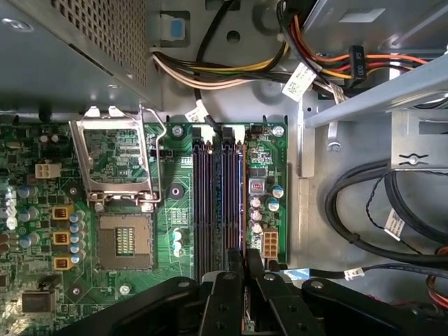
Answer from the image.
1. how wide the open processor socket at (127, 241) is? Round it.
A gripper closing on the open processor socket at (127, 241) needs an opening of about 0.04 meters.
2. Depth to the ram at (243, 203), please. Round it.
The image puts the ram at (243, 203) at a depth of 0.19 meters.
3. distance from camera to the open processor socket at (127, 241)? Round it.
The distance from the camera to the open processor socket at (127, 241) is 0.20 meters.
